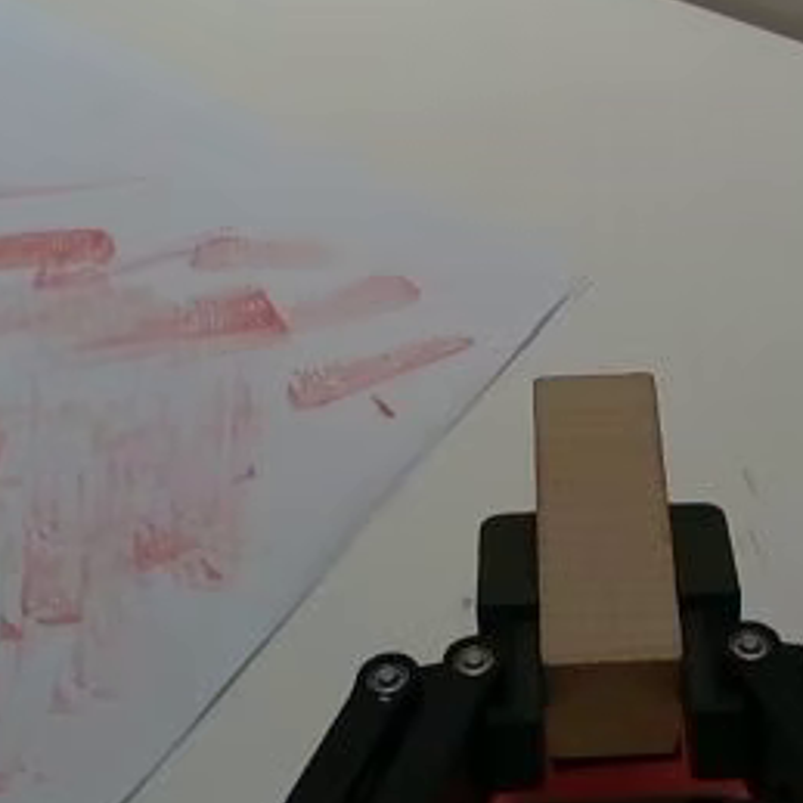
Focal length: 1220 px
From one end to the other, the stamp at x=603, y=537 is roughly 2 inches.
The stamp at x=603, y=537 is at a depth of 6 inches.
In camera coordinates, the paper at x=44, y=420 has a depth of 9 inches.
